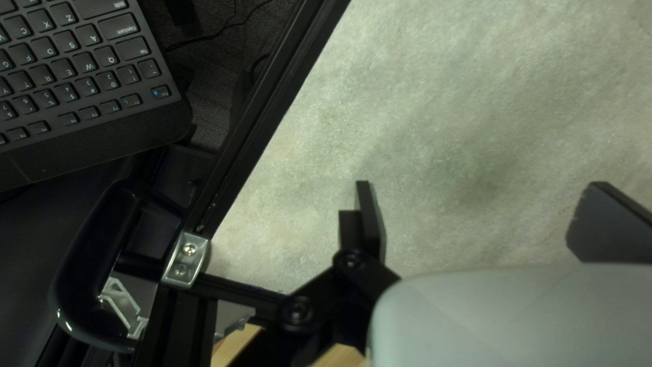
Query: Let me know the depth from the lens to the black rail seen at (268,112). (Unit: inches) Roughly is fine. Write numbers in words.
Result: eight inches
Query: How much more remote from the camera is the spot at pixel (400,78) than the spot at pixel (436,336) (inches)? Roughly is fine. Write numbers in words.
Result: five inches
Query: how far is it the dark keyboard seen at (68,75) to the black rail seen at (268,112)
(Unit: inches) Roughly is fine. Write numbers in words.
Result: nine inches
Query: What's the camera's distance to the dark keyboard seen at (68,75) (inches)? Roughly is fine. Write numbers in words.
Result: twelve inches
